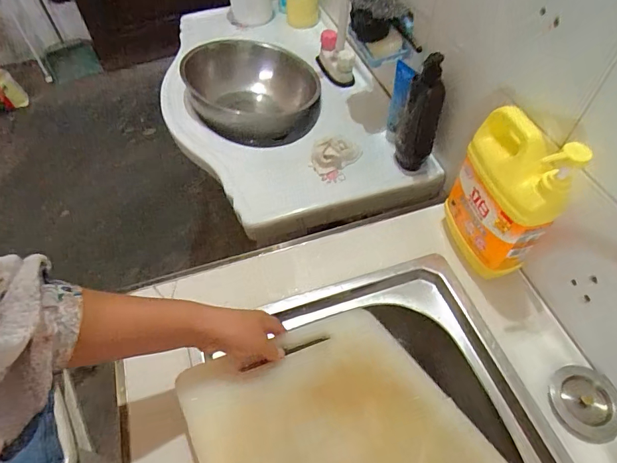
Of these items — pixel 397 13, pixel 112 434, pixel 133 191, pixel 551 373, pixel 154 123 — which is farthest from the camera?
pixel 154 123

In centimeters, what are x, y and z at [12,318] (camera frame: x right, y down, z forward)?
(-23.0, 6.8, 31.9)

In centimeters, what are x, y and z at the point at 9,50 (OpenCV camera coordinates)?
(-153.6, -92.9, 211.2)

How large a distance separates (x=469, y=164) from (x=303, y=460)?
427 millimetres

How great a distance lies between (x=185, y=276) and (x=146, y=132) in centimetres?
165.0

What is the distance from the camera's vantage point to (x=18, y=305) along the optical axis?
326 millimetres

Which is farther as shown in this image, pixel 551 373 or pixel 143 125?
pixel 143 125

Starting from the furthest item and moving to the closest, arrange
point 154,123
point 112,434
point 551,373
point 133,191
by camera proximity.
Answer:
point 154,123
point 133,191
point 112,434
point 551,373

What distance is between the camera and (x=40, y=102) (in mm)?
2263

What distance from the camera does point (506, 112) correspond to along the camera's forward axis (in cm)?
50.2

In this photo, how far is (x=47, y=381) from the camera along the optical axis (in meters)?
0.34

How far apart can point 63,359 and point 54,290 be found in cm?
6.4

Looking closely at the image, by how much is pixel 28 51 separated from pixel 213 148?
200.8 centimetres

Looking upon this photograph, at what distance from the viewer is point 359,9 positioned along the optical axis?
0.73m

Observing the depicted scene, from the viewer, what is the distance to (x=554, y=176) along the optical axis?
45.3cm

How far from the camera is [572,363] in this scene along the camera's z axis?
546 mm

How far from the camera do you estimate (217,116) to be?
863 millimetres

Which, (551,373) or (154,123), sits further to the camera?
(154,123)

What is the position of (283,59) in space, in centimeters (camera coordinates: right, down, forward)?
(-5.9, -40.9, 97.6)

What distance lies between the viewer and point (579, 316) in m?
0.57

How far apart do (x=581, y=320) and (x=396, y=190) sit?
0.35 m

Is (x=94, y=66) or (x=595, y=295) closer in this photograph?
(x=595, y=295)

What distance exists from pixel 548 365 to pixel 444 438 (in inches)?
8.25
